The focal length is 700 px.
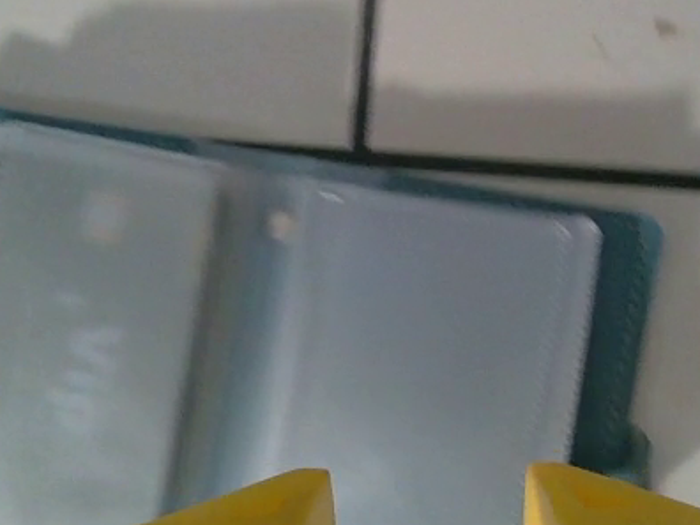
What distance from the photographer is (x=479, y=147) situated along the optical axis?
148 mm

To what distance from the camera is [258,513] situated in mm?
78

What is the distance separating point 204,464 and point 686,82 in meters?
0.130

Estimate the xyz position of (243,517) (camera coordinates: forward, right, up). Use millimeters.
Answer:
(78, -11, -28)

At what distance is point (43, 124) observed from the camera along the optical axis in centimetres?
16.5

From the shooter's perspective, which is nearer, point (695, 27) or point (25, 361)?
point (695, 27)

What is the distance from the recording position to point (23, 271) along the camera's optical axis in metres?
0.159

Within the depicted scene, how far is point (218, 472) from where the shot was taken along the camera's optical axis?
155 millimetres

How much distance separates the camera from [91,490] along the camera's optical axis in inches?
6.18

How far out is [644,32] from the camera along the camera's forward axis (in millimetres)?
140

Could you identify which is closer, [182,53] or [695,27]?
[695,27]

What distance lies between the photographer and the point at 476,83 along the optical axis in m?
0.147

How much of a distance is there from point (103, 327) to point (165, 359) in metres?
0.015

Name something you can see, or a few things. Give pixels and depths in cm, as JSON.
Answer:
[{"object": "card holder", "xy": [289, 347], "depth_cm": 15.7}]

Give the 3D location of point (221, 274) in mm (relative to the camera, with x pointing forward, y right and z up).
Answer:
(151, -27, -3)

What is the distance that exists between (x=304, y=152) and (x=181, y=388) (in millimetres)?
57
